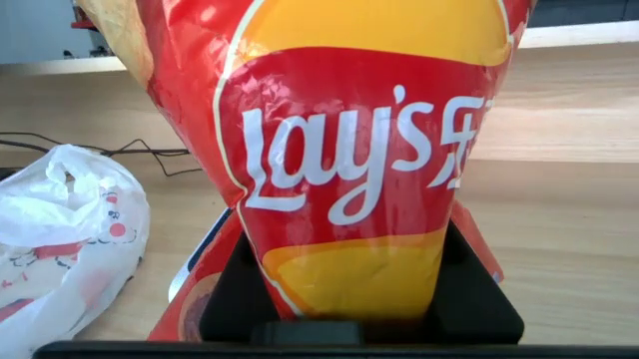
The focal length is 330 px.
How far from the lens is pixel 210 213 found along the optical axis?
13.48 inches

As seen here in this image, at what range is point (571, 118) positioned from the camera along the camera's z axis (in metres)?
0.406

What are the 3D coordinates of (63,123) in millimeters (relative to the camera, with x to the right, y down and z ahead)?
(-461, -105, 591)

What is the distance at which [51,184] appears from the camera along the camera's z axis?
0.327m

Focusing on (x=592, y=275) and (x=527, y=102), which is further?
(x=527, y=102)

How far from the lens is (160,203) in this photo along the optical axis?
1.269 feet

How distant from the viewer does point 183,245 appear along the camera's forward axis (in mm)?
296

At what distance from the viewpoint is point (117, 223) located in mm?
237

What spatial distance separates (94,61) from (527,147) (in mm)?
609

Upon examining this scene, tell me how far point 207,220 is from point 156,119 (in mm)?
293

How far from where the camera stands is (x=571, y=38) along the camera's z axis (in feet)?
1.004

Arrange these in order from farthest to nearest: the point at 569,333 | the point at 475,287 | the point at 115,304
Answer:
the point at 115,304, the point at 569,333, the point at 475,287

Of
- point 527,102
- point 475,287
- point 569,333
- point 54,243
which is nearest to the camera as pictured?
point 475,287

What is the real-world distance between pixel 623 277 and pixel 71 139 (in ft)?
2.575

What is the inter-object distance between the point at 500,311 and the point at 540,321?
16.0 cm

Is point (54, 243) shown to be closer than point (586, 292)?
No

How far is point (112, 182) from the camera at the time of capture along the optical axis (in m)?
0.291

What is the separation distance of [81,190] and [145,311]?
0.537ft

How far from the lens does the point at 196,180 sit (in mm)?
430

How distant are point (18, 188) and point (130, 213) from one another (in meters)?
0.160

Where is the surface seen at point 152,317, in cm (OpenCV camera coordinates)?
(-11.2, 9.4, 22.1)

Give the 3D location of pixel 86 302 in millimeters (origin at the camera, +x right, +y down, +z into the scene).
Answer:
(-140, 75, 198)

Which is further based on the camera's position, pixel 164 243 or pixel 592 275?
pixel 164 243
